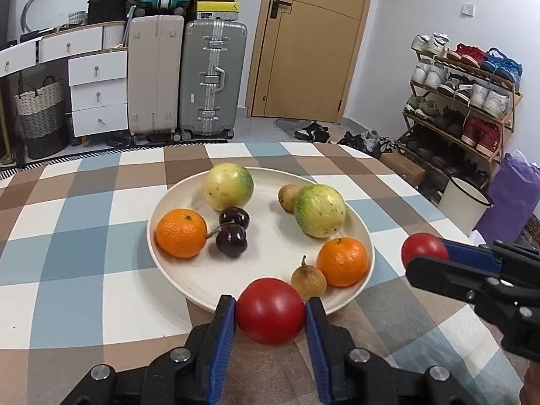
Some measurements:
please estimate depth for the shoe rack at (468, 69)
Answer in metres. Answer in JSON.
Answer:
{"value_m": 0.934}
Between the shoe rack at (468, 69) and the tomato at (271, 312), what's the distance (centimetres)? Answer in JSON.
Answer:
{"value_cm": 162.4}
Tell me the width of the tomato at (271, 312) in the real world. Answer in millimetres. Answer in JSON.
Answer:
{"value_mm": 31}
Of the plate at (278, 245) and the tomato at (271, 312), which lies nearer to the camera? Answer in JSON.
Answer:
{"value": "tomato"}
